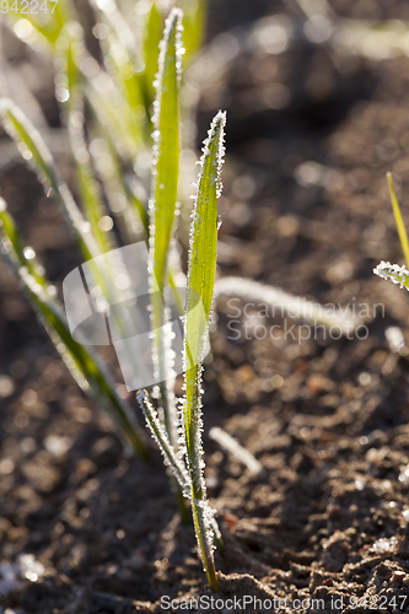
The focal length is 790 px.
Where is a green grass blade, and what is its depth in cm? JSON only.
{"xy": [199, 329], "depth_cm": 13.6}
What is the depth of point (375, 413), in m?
0.194
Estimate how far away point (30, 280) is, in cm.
17.6
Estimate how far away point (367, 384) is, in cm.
20.3
